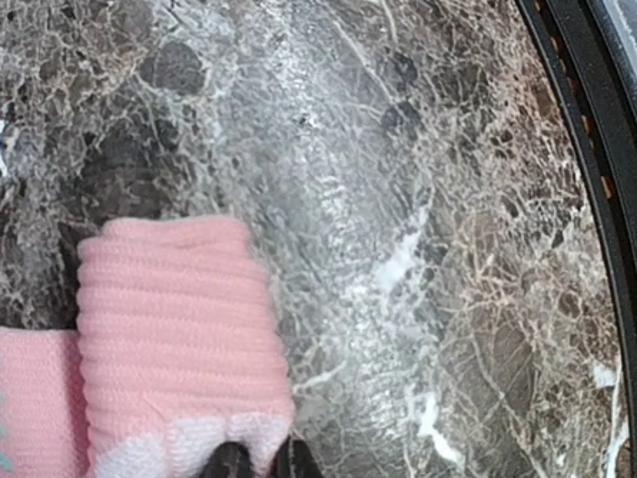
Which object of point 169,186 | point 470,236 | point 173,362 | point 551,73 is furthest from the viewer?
point 551,73

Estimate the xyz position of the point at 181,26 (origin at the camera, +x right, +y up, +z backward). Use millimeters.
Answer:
(-37, 58, -122)

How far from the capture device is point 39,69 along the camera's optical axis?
109 mm

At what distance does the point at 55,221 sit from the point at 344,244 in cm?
7.3

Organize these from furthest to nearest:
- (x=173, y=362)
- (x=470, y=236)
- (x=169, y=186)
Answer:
(x=470, y=236)
(x=169, y=186)
(x=173, y=362)

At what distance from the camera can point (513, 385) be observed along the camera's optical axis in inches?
5.50

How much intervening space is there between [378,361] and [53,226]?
8.9 centimetres

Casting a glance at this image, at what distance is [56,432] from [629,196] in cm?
20.2

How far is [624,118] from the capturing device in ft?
0.567

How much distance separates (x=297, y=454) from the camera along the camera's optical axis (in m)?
0.086

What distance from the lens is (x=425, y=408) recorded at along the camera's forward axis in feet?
0.426

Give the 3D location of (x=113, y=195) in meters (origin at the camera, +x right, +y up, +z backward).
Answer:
(-0.049, 0.010, -0.112)

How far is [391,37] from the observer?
0.466ft

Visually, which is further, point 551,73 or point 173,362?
point 551,73

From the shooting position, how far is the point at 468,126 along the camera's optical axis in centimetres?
14.6

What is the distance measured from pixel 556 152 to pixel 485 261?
51 mm

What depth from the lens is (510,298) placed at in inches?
5.61

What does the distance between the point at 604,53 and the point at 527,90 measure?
0.059 m

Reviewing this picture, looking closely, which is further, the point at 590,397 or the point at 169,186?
the point at 590,397

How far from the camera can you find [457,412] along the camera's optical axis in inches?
5.22

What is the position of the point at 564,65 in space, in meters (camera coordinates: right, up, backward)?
(0.096, 0.064, -0.165)

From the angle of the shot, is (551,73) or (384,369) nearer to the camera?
(384,369)
